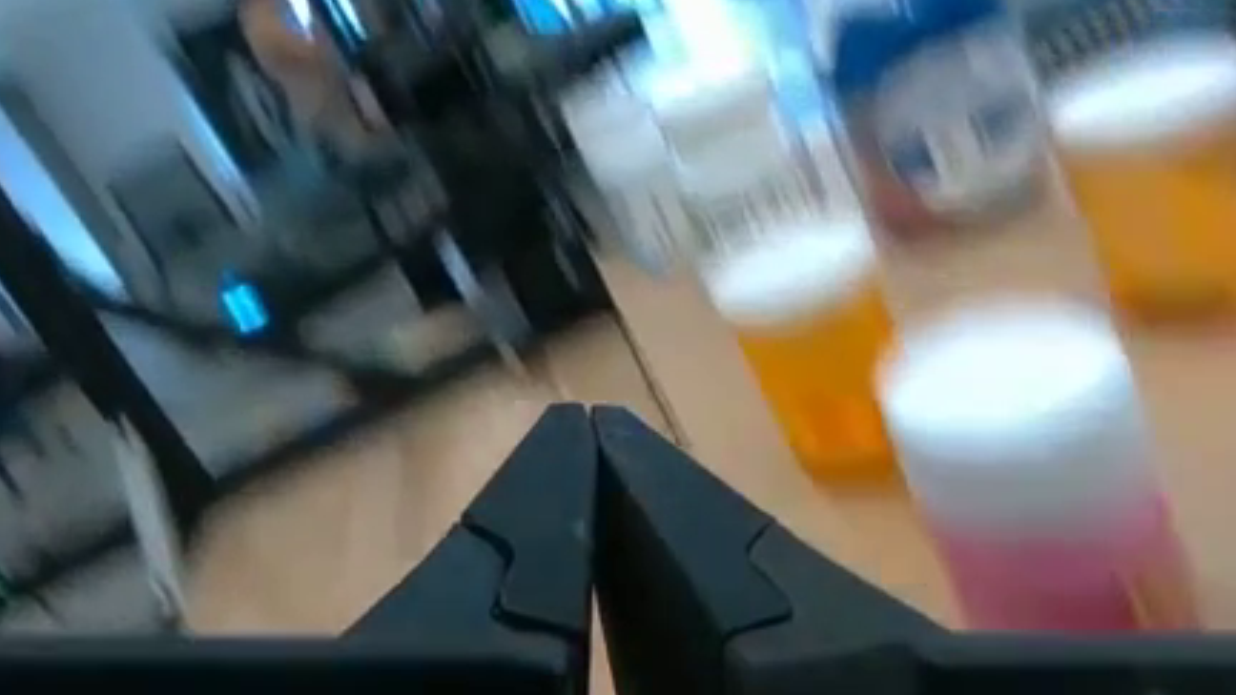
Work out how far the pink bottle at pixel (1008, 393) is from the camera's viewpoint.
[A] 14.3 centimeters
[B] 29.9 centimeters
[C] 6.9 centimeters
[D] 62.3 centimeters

A

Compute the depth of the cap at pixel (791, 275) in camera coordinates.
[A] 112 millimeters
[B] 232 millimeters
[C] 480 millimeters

B

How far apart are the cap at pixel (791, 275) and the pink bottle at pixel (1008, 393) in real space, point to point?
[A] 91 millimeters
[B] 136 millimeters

A

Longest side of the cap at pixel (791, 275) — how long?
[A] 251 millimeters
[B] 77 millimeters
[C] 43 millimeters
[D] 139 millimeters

C

